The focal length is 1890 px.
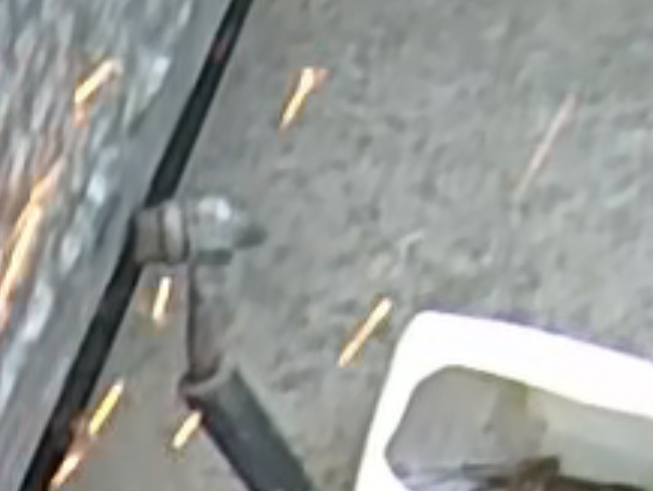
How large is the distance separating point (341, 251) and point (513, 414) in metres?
0.19

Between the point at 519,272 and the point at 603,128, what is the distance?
151 mm

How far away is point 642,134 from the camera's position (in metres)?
1.26

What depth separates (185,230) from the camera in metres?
0.64

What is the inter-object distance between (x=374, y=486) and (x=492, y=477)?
120mm

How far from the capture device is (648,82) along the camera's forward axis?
1.29m

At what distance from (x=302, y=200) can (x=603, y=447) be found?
28.7 cm

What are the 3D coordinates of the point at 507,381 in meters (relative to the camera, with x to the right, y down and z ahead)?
(0.100, 0.075, 1.042)

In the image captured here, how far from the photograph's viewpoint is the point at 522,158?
1.24 meters

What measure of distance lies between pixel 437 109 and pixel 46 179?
0.76m

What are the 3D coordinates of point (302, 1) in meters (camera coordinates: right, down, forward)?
(-0.017, -0.174, 1.364)

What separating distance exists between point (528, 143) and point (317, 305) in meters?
0.20

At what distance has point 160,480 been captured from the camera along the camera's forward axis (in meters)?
1.05

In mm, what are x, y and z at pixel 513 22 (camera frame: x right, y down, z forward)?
(132, -157, 1340)

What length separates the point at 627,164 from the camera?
1234mm

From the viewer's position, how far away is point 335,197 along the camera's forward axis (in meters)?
1.22

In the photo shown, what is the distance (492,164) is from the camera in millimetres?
1234

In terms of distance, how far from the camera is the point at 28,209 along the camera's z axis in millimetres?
518
